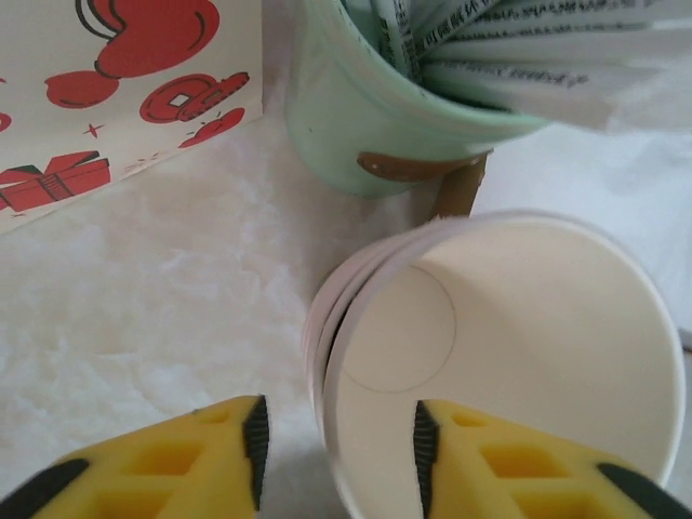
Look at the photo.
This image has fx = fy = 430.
- axial distance tip to the white paper bag at 114,85: 8.8 cm
- distance camera to the takeout coffee cup at 551,350: 14.3 cm
- alignment offset from the gripper axis to the white paper bag at 114,85: left: 7.9 cm, then up: 6.3 cm
- the takeout coffee cup at 551,350 sideways correction: right: 7.1 cm
